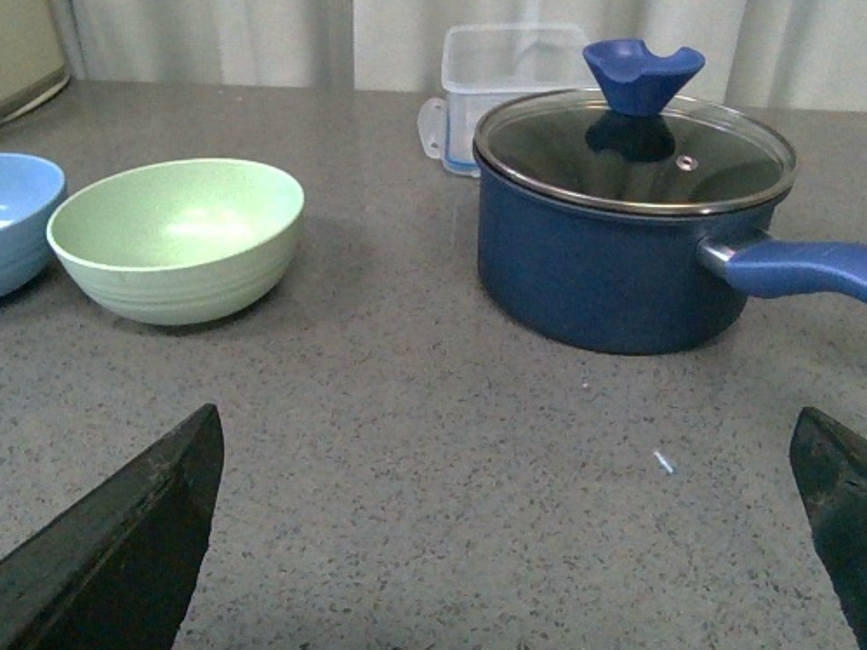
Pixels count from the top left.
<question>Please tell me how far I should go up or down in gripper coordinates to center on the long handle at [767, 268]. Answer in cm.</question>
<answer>7.2 down</answer>
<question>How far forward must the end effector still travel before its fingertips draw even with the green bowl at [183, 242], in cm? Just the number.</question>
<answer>31.0</answer>
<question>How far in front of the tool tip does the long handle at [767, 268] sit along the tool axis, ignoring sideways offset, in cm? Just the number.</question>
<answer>17.0</answer>
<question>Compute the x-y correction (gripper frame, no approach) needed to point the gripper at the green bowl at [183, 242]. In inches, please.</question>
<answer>6.7 left, 5.3 down</answer>
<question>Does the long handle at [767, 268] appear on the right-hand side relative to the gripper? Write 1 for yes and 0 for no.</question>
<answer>1</answer>
